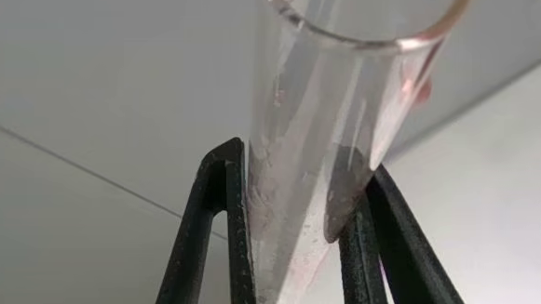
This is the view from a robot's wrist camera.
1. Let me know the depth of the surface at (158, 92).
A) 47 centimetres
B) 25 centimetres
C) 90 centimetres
A)
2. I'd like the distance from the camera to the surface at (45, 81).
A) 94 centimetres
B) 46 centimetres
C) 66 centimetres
B)
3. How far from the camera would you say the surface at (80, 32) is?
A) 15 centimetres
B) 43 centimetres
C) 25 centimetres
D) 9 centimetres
B)
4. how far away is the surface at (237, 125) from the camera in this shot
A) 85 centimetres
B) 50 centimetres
B)
